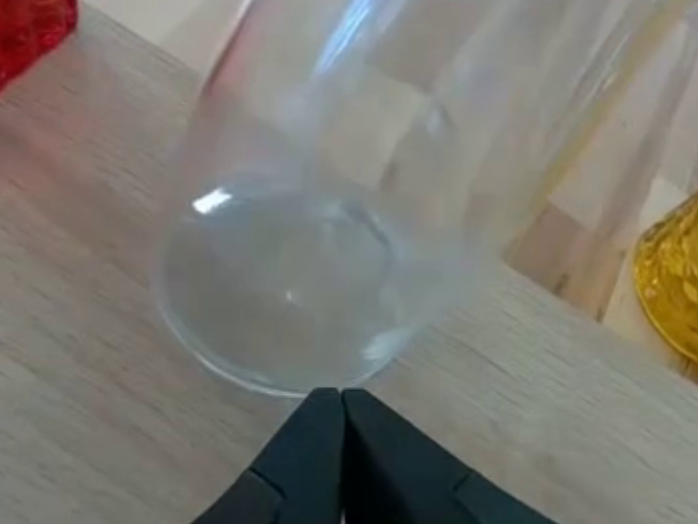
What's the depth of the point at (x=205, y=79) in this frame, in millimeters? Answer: 161mm
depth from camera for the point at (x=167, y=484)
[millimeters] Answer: 113mm
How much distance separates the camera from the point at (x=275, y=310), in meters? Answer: 0.137m
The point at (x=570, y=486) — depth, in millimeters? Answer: 145mm
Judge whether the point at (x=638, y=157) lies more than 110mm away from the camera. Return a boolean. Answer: true
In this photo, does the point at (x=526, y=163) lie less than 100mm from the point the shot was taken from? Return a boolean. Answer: false
